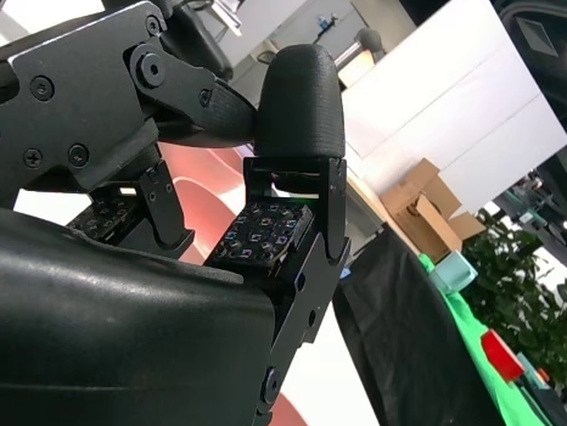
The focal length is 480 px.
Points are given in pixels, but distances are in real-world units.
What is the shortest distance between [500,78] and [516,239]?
211.5cm

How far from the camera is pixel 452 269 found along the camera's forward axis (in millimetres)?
1107

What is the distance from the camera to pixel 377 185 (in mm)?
2454

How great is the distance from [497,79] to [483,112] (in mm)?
169

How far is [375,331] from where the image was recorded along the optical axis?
107.2cm

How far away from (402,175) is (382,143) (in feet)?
0.68

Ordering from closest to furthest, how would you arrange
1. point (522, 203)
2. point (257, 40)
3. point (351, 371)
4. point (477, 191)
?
point (351, 371) → point (477, 191) → point (257, 40) → point (522, 203)

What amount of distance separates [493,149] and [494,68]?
0.41 metres

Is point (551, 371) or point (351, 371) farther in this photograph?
point (551, 371)

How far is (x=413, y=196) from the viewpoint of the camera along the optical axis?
227.6 centimetres

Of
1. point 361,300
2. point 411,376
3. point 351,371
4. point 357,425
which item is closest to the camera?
point 357,425

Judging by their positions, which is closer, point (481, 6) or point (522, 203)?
point (481, 6)

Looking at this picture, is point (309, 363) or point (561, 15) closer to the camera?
point (309, 363)

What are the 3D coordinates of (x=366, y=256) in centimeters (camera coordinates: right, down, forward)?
(20.9, 10.7, 121.2)

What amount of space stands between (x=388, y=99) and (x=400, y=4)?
2927 mm

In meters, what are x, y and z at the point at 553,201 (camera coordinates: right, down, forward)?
(2.732, -0.118, 4.823)

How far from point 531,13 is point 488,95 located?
233.3 cm

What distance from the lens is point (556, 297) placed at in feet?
12.26

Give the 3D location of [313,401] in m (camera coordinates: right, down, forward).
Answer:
(0.027, 0.172, 0.446)

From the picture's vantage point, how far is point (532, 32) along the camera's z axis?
4174 mm

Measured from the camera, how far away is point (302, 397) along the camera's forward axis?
0.43m

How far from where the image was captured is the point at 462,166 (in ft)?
8.11

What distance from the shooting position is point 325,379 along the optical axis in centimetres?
50.2
